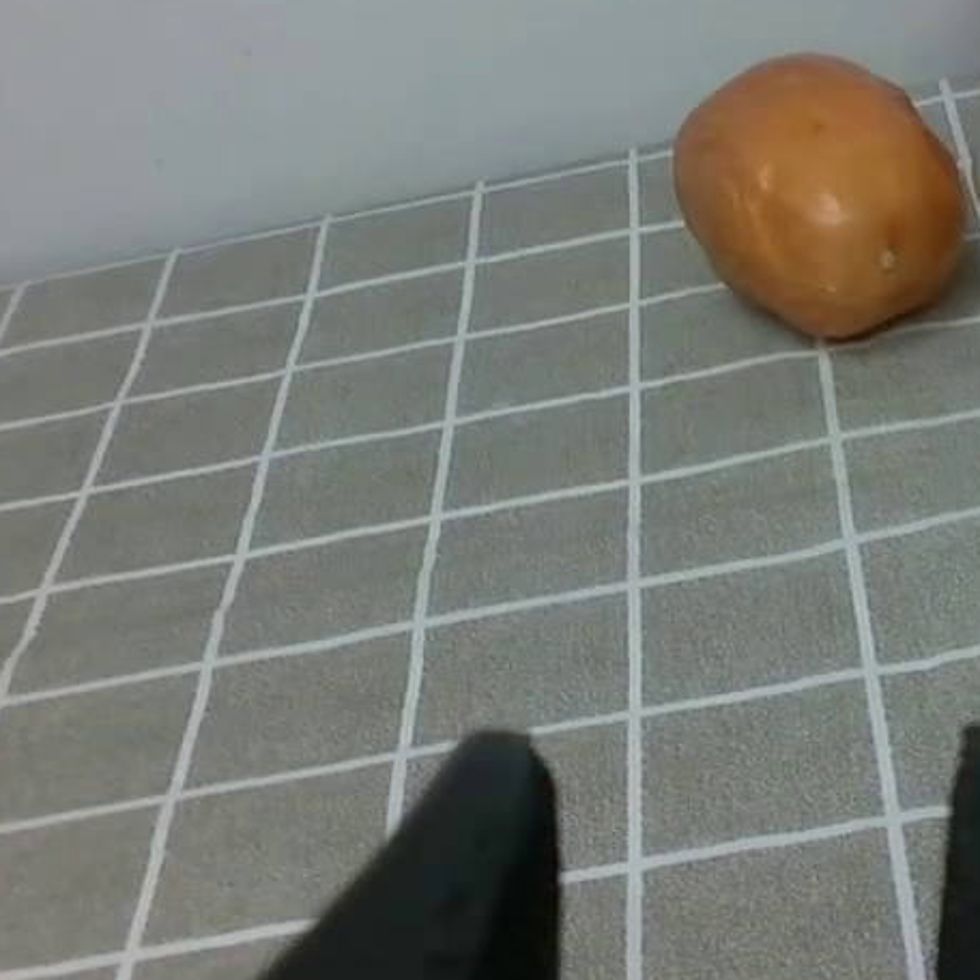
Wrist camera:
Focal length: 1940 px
How broad is the brown potato? 0.060 metres
How far off is the brown potato from whoever took this picture? 0.438 metres
